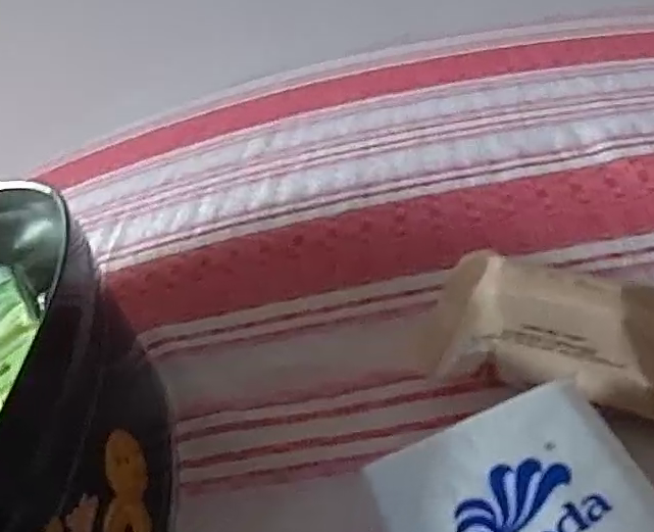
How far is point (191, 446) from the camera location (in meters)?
0.184

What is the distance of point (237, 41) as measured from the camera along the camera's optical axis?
42.7 cm

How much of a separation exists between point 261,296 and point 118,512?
0.107 meters

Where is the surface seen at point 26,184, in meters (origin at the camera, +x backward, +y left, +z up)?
(-0.214, 0.114, 0.033)

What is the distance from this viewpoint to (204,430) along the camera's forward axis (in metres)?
0.188

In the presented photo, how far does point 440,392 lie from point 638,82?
0.229 m

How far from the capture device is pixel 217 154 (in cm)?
35.4

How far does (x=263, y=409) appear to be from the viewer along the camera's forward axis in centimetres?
18.7

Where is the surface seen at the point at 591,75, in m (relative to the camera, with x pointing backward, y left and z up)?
(-0.316, -0.140, 0.111)

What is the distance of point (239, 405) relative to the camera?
0.630 feet

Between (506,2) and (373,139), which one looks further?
(506,2)

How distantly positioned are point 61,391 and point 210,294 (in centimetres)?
11.3

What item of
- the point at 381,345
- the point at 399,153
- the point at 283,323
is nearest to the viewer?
the point at 381,345

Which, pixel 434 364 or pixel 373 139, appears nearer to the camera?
pixel 434 364

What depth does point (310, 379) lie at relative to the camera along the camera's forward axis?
0.626ft

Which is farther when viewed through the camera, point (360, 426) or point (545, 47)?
point (545, 47)

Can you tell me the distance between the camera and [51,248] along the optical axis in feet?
0.750

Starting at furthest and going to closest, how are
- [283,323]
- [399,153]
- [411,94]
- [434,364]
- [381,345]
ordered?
1. [411,94]
2. [399,153]
3. [283,323]
4. [381,345]
5. [434,364]

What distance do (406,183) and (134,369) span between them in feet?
0.461

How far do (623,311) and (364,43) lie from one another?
13.05 inches

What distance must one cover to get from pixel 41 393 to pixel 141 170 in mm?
270

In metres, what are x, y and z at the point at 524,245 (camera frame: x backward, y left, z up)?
(-0.212, -0.069, 0.008)

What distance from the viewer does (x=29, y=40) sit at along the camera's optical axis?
41.4 cm
